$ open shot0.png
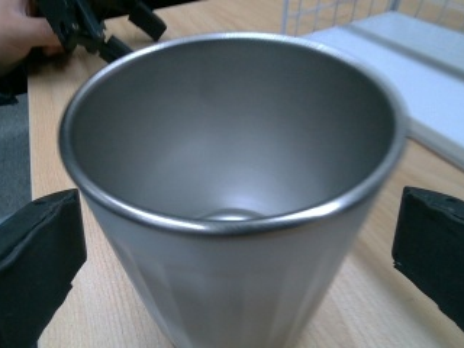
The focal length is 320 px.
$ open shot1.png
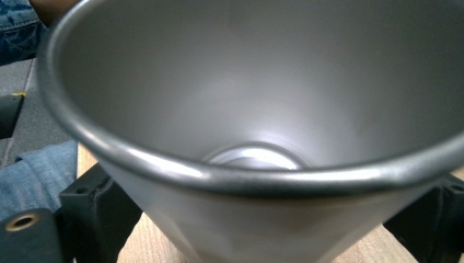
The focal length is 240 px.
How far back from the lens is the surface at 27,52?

271 mm

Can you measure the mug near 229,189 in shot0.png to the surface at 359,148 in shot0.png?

68 mm

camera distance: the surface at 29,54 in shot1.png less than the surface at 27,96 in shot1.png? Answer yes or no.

yes

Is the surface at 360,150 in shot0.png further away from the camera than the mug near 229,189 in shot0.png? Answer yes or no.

no

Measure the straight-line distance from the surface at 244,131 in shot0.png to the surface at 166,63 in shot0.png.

44 mm

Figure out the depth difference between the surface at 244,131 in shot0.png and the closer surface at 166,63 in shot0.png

25 mm

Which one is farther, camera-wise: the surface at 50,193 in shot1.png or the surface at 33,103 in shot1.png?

the surface at 33,103 in shot1.png

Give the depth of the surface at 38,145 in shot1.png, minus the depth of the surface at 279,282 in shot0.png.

888 mm

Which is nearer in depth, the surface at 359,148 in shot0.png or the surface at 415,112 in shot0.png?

the surface at 359,148 in shot0.png

